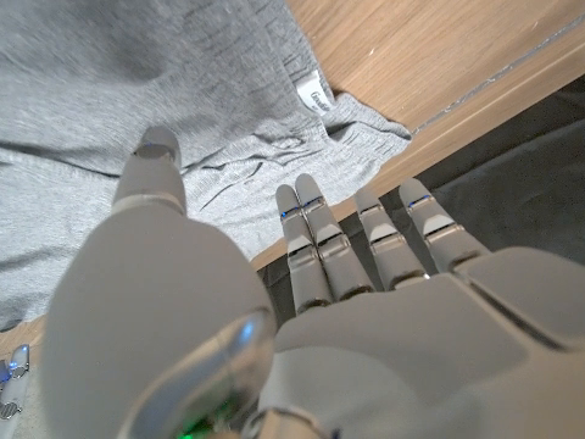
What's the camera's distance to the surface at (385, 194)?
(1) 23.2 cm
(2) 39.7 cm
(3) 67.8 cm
(3)
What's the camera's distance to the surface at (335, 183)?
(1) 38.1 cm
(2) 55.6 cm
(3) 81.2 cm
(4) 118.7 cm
(1)
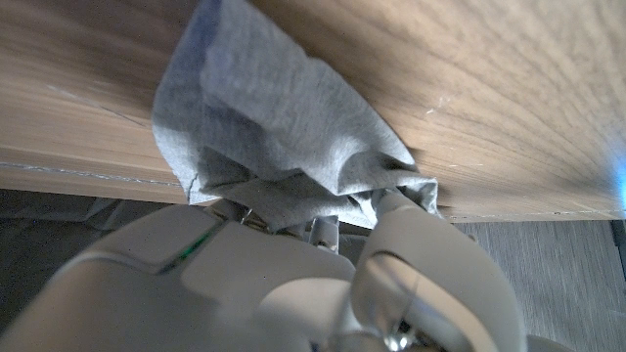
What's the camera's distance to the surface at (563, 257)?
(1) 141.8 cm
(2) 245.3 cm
(1)
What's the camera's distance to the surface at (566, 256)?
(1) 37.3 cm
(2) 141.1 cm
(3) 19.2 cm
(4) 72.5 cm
(2)
